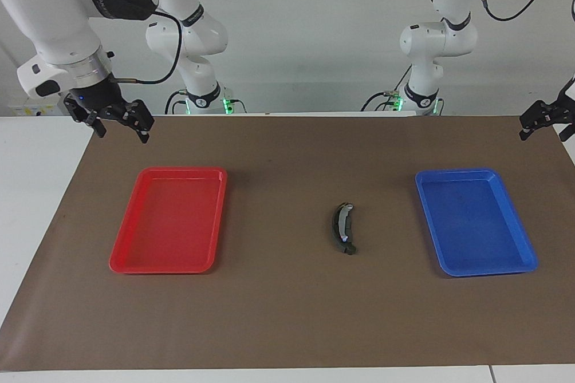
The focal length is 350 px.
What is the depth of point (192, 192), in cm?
104.6
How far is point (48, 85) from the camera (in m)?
0.533
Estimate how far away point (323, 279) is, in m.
0.904
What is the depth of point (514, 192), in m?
1.071
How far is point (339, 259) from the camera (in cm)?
93.7
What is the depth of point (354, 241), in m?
0.962
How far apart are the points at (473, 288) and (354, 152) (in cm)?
53.0
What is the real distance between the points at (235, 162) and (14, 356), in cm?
69.9
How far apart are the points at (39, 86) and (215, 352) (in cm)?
62.5
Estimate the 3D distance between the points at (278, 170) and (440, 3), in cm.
68.7
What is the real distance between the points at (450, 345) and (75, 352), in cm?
85.4
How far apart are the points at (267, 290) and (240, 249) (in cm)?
13.6
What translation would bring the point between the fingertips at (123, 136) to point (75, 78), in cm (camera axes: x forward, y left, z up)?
-18.3, -2.5, 6.5
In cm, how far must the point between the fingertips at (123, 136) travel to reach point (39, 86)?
20.6
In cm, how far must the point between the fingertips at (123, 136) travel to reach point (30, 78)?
20.8
